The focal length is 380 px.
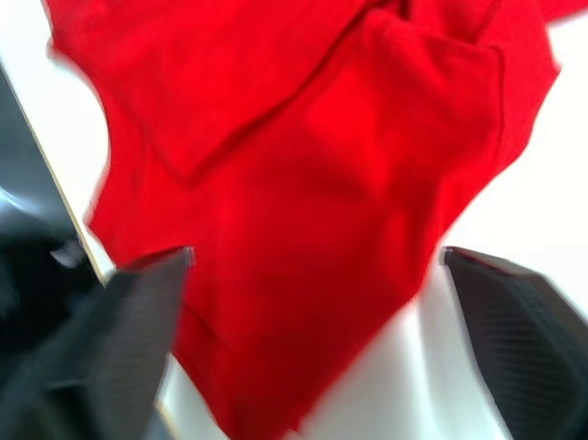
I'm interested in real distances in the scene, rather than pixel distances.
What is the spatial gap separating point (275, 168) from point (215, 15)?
8.5 centimetres

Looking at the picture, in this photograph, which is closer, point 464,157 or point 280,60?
point 464,157

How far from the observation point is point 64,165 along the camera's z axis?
0.182 metres

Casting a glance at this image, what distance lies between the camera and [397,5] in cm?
13.1

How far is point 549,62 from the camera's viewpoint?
111mm

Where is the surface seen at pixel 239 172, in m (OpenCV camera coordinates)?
(-0.019, -0.017, 0.136)

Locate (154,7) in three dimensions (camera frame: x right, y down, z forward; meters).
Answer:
(-0.066, -0.100, 0.177)

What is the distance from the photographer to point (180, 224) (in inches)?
5.66

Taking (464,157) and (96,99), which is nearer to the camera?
(464,157)

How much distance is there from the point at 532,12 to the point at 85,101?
19.4 cm

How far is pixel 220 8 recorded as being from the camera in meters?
0.164

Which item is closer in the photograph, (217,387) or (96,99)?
(217,387)

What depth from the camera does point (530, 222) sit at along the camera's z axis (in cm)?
10.8

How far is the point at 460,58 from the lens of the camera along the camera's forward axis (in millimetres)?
107

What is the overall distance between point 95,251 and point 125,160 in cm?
4.1

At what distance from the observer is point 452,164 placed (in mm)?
105

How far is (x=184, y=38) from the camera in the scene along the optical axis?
16.7cm

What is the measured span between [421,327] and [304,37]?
4.38 inches

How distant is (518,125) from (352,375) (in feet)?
0.281

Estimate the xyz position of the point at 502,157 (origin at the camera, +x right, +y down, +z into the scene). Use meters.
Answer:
(0.058, -0.018, 0.104)

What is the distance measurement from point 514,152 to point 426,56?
0.126ft
